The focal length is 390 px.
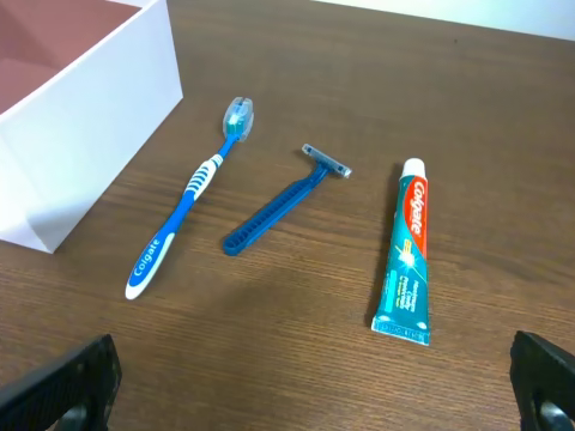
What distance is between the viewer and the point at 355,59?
17.58 inches

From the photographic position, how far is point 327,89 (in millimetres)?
401

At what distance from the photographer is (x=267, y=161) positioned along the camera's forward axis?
0.33 metres

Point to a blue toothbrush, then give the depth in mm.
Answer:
(191, 198), 281 mm

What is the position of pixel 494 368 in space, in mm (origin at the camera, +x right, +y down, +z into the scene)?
(120, 89, 219)

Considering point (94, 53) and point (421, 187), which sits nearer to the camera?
point (94, 53)

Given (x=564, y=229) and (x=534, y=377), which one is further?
(x=564, y=229)

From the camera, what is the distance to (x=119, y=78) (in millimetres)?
268

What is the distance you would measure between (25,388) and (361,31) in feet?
1.71

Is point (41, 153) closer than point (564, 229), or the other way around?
point (41, 153)

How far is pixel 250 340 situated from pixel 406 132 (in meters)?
0.24

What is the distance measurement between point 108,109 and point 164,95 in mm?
72

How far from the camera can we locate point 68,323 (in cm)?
22.8

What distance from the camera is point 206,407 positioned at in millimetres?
201

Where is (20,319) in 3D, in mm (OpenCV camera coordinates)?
(-152, 59, 228)

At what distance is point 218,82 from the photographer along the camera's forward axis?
1.313ft

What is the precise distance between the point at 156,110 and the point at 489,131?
308 mm

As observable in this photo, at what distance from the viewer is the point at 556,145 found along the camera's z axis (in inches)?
14.18

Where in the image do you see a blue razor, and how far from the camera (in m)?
(286, 207), 0.286 m

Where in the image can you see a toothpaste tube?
(407, 244)
